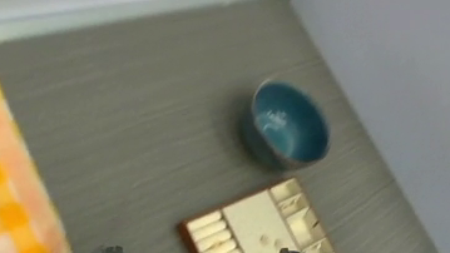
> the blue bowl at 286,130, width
13.0 cm
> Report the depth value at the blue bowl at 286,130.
77.2 cm
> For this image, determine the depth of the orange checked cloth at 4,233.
52.3 cm
